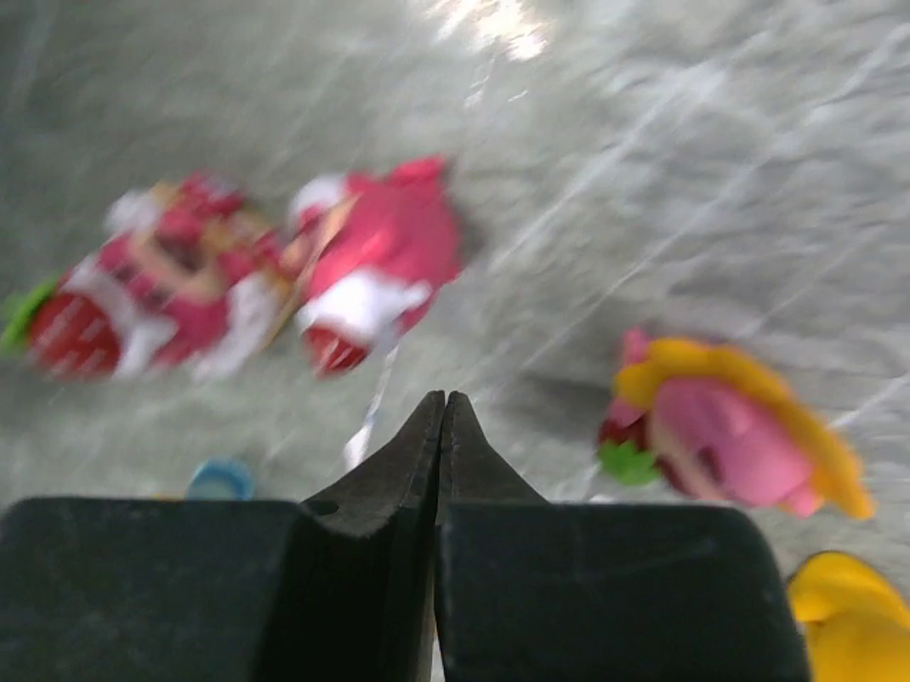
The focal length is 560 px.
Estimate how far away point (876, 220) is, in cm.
14.3
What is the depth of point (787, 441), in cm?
11.4
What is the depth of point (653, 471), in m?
0.15
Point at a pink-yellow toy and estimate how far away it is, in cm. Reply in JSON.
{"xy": [700, 412], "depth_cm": 12.0}
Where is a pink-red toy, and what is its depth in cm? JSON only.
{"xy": [374, 249], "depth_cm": 11.6}
